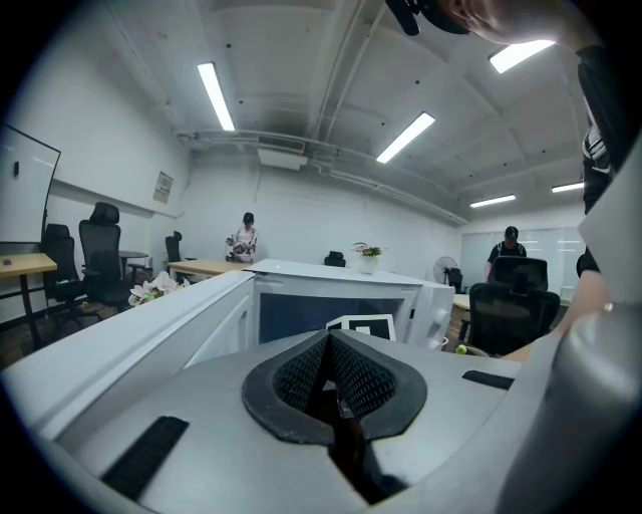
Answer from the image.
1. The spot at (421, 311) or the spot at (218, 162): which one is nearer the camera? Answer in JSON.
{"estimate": "spot at (421, 311)"}
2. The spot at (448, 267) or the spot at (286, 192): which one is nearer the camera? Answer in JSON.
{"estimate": "spot at (286, 192)"}
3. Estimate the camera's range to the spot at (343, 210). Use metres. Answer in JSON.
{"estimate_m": 3.73}
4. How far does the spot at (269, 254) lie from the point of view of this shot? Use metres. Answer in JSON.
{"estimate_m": 3.39}
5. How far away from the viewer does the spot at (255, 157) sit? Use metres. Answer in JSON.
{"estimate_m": 3.22}
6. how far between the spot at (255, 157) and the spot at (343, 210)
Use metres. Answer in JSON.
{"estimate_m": 2.64}
